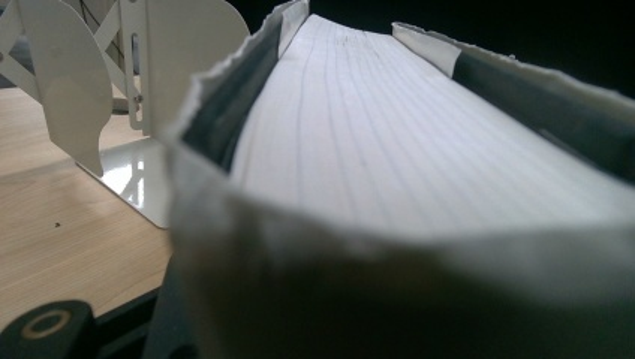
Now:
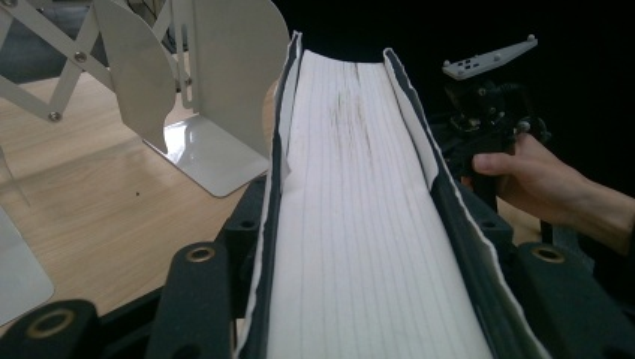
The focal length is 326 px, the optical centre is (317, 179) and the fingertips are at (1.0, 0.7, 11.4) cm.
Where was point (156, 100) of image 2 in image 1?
[91, 111]
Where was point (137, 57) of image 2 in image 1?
[67, 59]
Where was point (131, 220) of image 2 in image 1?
[42, 258]
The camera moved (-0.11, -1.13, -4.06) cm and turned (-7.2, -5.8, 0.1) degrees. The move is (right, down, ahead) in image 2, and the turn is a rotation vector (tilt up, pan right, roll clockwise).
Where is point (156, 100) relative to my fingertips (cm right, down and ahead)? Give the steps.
Same point in image 1: (91, 111)
Lens distortion: small
With the camera's turn undone = (91, 111) rotated by (7.2, 5.8, -0.1) degrees = (130, 73)
Shift in y = 73 - 100 = -27 px
Pixels from centre = 73 - 179 = -106 px
Depth = (focal length × move down - pixels from centre × move ahead) / shift = (326 × (-1.13) - (-106) × (-4.06)) / (-27) = (-368.38 - 430.36) / (-27) = -798.74 / (-27) = 29.6 cm
Right of the camera ≈ -14.8 cm
Down from the camera ≈ -7.2 cm
From the fingertips = (right, down, depth) - fingertips = (-14.8, -7.2, 29.6) - (1.0, 0.7, 11.4) = (-15.8, -7.9, 18.2) cm
Would the fingertips close on that exact spot? no
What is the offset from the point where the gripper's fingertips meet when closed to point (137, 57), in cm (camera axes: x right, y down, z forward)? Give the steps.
Same point in image 1: (67, 59)
Lens distortion: small
With the camera's turn undone = (67, 59) rotated by (7.2, 5.8, -0.1) degrees = (104, 21)
Shift in y = 21 - 57 = -36 px
Pixels from centre = 21 - 179 = -158 px
Depth = (focal length × move down - pixels from centre × move ahead) / shift = (326 × (-1.13) - (-158) × (-4.06)) / (-36) = (-368.38 - 641.48) / (-36) = -1009.86 / (-36) = 28.1 cm
Right of the camera ≈ -15.7 cm
Down from the camera ≈ -10.7 cm
From the fingertips = (right, down, depth) - fingertips = (-15.7, -10.7, 28.1) - (1.0, 0.7, 11.4) = (-16.7, -11.4, 16.7) cm
Would the fingertips close on that exact spot? no
